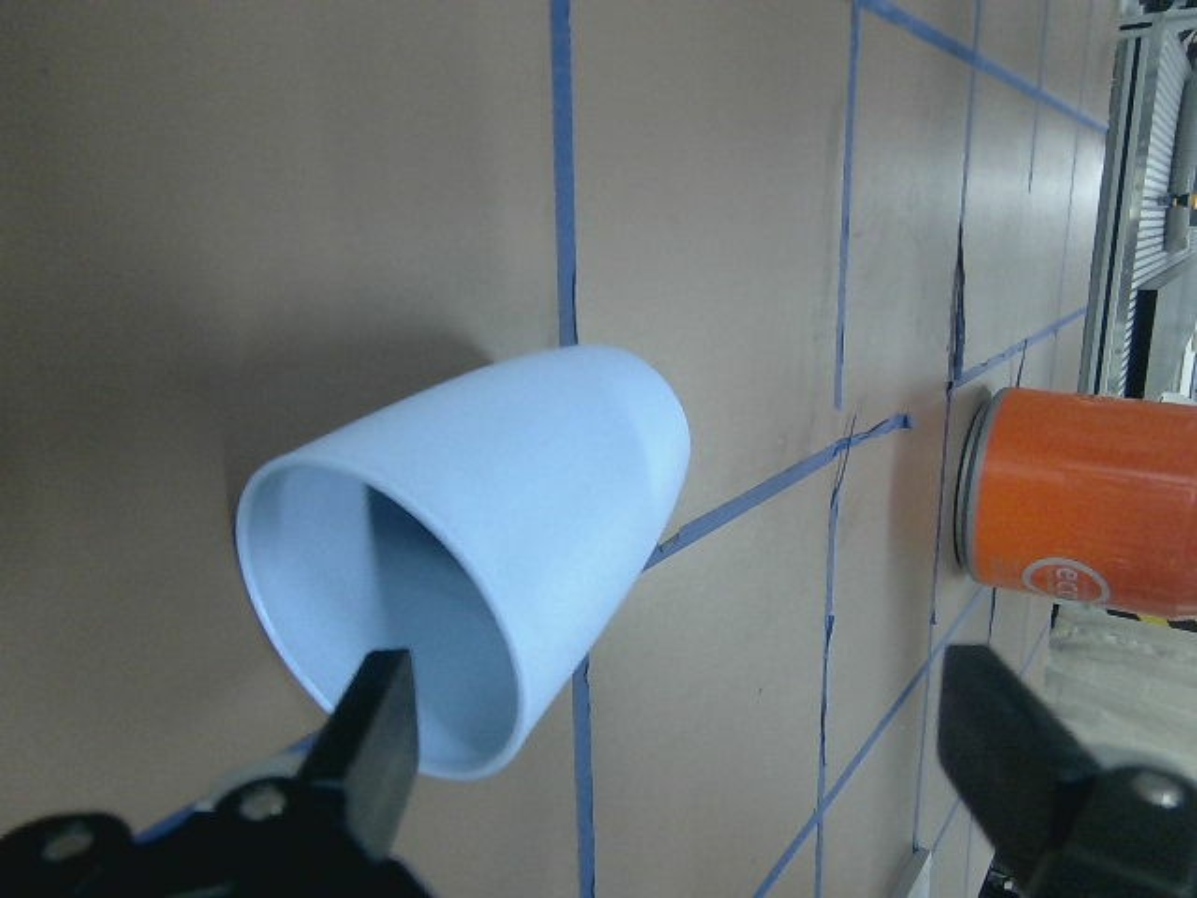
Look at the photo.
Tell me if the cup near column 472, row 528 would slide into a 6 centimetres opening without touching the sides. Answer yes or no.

No

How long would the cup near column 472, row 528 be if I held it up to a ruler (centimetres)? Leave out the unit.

11.0

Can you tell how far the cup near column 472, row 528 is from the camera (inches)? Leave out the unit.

6.5

